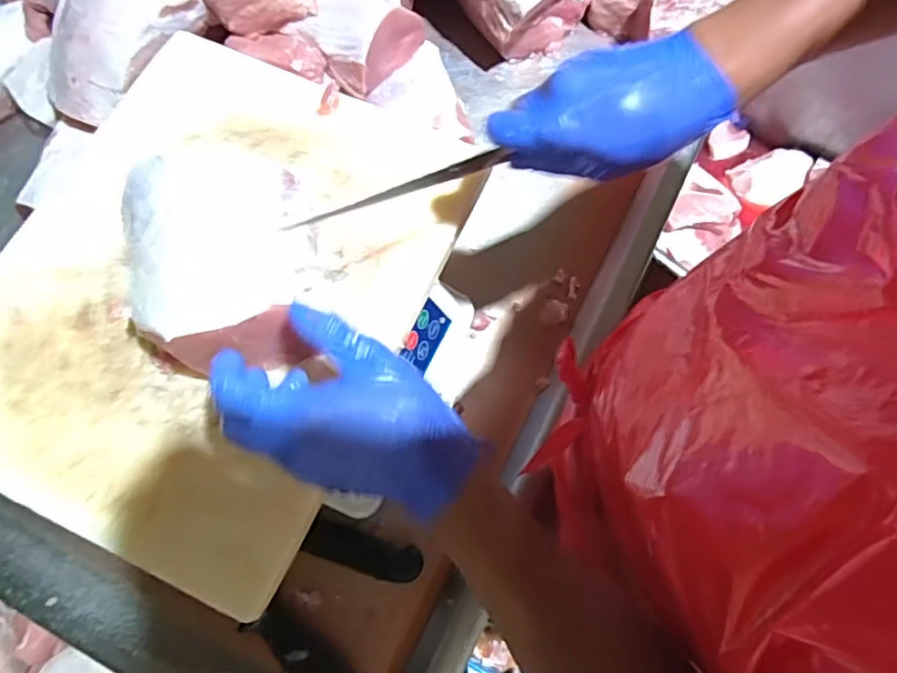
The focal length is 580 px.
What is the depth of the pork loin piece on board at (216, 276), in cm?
40.2
